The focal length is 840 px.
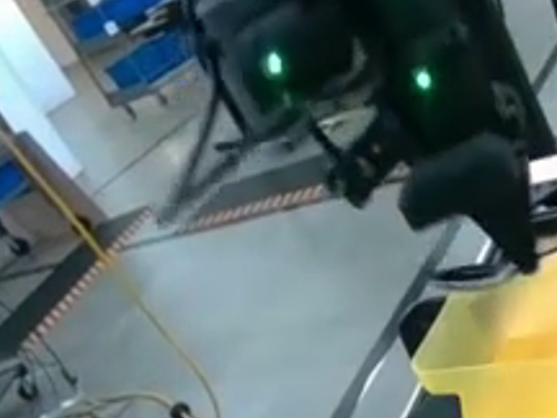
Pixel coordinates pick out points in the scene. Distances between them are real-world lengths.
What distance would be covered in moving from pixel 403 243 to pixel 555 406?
2.54 m

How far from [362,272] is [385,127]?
101.35 inches

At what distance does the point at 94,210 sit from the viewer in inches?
218.87

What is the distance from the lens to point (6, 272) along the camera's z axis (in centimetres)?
516.3

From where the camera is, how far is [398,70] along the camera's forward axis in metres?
0.47

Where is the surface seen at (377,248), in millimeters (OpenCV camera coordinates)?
(378, 150, 3141)

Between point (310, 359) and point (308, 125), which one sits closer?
point (308, 125)

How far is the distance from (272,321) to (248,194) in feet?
4.86

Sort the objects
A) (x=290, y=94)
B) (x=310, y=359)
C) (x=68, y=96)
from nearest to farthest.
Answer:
1. (x=290, y=94)
2. (x=310, y=359)
3. (x=68, y=96)

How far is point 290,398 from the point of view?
253.4 centimetres

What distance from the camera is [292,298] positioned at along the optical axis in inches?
124.10

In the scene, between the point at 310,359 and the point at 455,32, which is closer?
the point at 455,32

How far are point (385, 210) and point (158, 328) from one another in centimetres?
103.5

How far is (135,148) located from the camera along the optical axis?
6290 mm

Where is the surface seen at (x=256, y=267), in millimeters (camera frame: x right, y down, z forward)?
(-77, 246, 3581)

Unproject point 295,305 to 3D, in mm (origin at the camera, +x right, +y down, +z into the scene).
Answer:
(69, 353, 3073)

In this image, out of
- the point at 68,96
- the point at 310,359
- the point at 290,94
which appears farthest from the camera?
the point at 68,96

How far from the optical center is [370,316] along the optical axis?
2729 mm

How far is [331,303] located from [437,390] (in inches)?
93.83

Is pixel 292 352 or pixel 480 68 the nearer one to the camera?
pixel 480 68

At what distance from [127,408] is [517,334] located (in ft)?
8.42

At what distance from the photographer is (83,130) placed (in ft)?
20.87

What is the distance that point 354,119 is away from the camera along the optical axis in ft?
1.64
